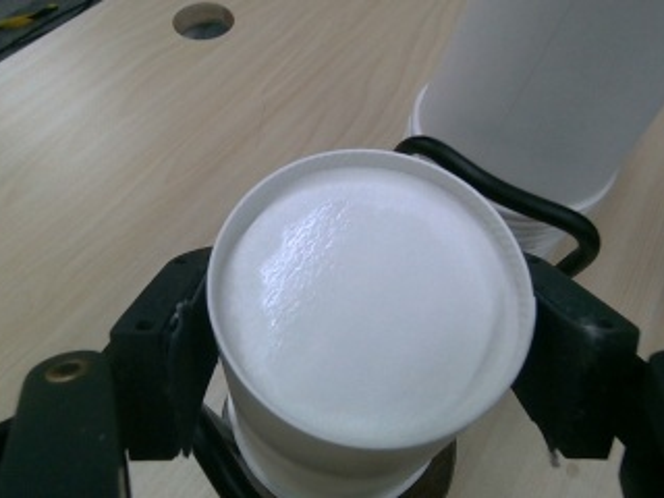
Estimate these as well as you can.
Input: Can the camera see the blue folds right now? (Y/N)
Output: N.
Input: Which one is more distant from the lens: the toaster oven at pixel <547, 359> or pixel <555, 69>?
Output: I can't tell, because I don't see any toaster oven.
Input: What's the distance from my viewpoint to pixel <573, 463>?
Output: 0.217 meters.
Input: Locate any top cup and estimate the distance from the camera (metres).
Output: <370, 312>, 0.076 meters
